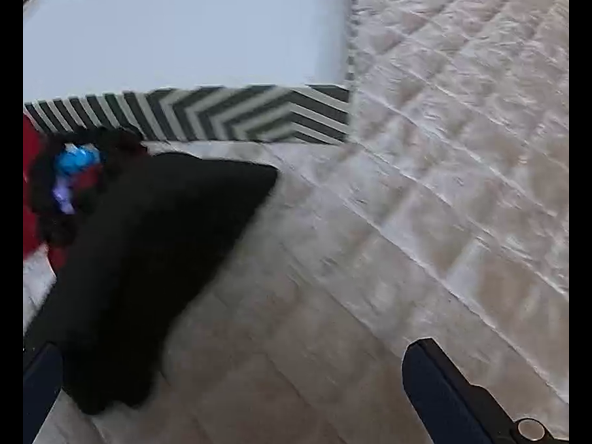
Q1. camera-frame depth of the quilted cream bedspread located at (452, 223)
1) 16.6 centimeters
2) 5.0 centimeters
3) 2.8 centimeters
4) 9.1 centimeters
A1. 1)

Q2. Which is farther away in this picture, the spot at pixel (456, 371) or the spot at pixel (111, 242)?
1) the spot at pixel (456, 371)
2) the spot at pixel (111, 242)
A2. 2)

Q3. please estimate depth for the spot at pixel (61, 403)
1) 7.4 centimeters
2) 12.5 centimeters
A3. 2)

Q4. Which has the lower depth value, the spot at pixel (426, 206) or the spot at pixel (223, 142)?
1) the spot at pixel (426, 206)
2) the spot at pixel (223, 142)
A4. 1)

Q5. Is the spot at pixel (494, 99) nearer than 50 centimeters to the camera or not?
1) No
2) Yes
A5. 2)

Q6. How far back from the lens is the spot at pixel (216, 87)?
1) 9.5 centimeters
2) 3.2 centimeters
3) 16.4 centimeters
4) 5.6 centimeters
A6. 3)

